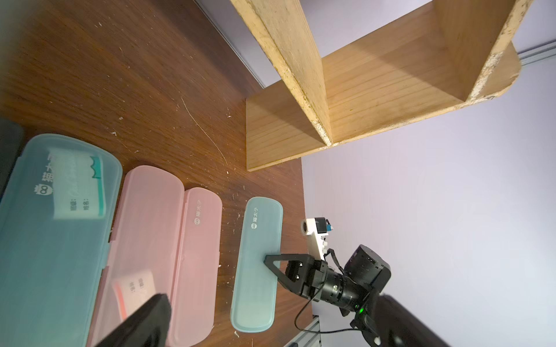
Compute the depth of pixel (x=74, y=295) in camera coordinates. Approx. 7.2 inches
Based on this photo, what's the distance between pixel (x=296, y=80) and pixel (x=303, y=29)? Approx. 6.0 inches
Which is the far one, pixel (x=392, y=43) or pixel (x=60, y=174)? Pixel (x=392, y=43)
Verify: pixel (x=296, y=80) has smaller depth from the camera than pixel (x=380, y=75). Yes
